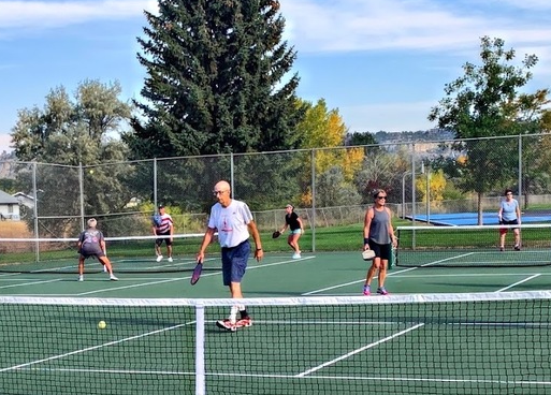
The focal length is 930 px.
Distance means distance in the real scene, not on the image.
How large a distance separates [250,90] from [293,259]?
15012mm

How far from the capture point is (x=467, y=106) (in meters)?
31.4

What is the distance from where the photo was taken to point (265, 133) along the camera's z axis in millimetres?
40120

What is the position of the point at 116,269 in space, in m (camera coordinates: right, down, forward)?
(-4.06, 1.85, 23.83)

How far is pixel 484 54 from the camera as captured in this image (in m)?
31.1

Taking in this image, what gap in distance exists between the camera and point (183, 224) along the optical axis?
3322 cm

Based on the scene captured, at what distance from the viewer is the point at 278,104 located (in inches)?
1568

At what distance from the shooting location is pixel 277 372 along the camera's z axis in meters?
9.48

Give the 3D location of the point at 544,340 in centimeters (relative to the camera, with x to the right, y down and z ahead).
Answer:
(309, 165, 1076)

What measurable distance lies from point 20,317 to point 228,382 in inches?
242

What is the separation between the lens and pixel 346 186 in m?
34.0

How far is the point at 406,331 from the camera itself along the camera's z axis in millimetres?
11586

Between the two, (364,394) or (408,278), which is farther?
(408,278)

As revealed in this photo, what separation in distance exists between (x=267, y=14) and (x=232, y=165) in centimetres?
1260

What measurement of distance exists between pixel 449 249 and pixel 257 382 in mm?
18696

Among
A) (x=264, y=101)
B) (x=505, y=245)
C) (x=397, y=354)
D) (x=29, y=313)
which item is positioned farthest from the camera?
(x=264, y=101)

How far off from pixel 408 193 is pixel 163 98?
45.1 ft

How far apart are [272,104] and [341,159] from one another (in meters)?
7.41

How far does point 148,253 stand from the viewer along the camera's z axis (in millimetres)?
31791

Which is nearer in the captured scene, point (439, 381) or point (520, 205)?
point (439, 381)

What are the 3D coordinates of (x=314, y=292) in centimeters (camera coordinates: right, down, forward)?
(70, 172, 1689)

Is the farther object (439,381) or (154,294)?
(154,294)

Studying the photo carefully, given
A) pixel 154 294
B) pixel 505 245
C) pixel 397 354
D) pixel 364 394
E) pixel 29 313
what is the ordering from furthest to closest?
pixel 505 245 → pixel 154 294 → pixel 29 313 → pixel 397 354 → pixel 364 394
